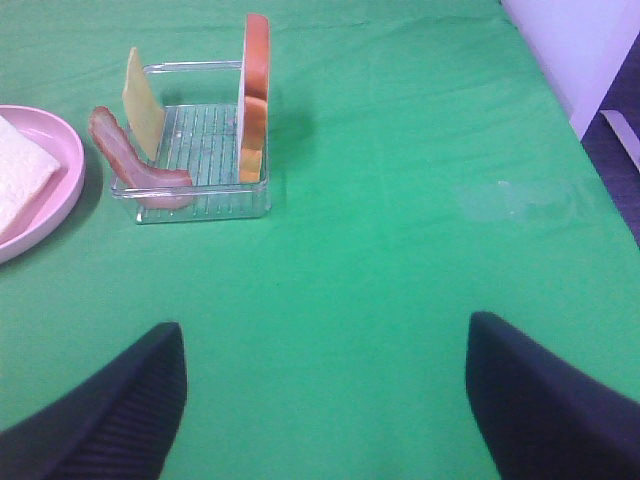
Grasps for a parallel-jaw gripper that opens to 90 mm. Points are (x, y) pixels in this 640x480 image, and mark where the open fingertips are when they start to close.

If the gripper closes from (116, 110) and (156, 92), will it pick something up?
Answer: Yes

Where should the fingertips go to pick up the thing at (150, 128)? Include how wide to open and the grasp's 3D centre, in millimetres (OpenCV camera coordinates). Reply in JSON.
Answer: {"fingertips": [[115, 96], [160, 95]], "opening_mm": 44, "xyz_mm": [-181, -126, 501]}

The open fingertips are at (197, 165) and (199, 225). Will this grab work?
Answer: Yes

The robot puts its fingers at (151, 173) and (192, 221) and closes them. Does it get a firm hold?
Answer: No

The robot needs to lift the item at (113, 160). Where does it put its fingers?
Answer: [[164, 229], [177, 167]]

